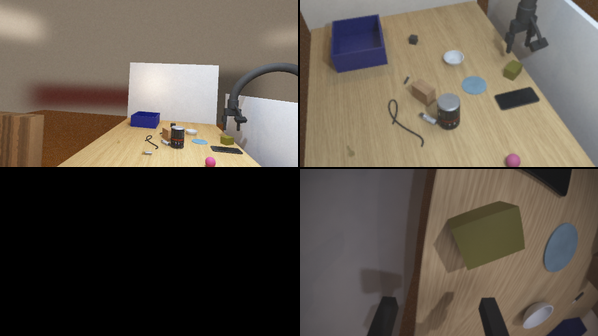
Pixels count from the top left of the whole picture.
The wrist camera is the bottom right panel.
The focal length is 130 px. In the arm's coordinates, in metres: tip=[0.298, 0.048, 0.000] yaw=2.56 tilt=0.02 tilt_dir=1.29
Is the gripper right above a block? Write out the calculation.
Block: at (488, 233)
Going straight down, the gripper lands at: (438, 262)
Error right in the picture ≈ 0.043 m
Error up in the picture ≈ 0.056 m
Picture right, in the arm's axes = (cos(yaw), sin(yaw)) = (cos(2.56), sin(2.56)) = (-0.836, 0.549)
Picture up, in the arm's axes = (-sin(yaw), cos(yaw)) = (-0.549, -0.836)
Move = error right * picture right + error up * picture up = 0.043 * (-0.836, 0.549) + 0.056 * (-0.549, -0.836) = (-0.067, -0.023) m
Target = tip + move = (0.298, 0.048) + (-0.067, -0.023) = (0.231, 0.025) m
Distance to move = sqrt((-0.067)^2 + (-0.023)^2) = 0.071 m
Lined up (within 0.02 m)? 0.071 >= 0.02, so no
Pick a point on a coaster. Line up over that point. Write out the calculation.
Coaster: at (560, 247)
Going straight down, the gripper lands at: (438, 262)
Error right in the picture ≈ 0.203 m
Error up in the picture ≈ 0.039 m
Picture right, in the arm's axes = (cos(yaw), sin(yaw)) = (cos(2.56), sin(2.56)) = (-0.836, 0.549)
Picture up, in the arm's axes = (-sin(yaw), cos(yaw)) = (-0.549, -0.836)
Move = error right * picture right + error up * picture up = 0.203 * (-0.836, 0.549) + 0.039 * (-0.549, -0.836) = (-0.191, 0.079) m
Target = tip + move = (0.298, 0.048) + (-0.191, 0.079) = (0.107, 0.127) m
Distance to move = sqrt((-0.191)^2 + 0.079^2) = 0.207 m
Already lined up (within 0.02 m)? 0.207 >= 0.02, so no
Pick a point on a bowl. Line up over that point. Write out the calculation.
Bowl: at (537, 316)
Going straight down, the gripper lands at: (438, 262)
Error right in the picture ≈ 0.243 m
Error up in the picture ≈ -0.140 m
Picture right, in the arm's axes = (cos(yaw), sin(yaw)) = (cos(2.56), sin(2.56)) = (-0.836, 0.549)
Picture up, in the arm's axes = (-sin(yaw), cos(yaw)) = (-0.549, -0.836)
Move = error right * picture right + error up * picture up = 0.243 * (-0.836, 0.549) + (-0.140) * (-0.549, -0.836) = (-0.126, 0.250) m
Target = tip + move = (0.298, 0.048) + (-0.126, 0.250) = (0.172, 0.298) m
Distance to move = sqrt((-0.126)^2 + 0.250^2) = 0.280 m
Already lined up (within 0.02 m)? 0.280 >= 0.02, so no
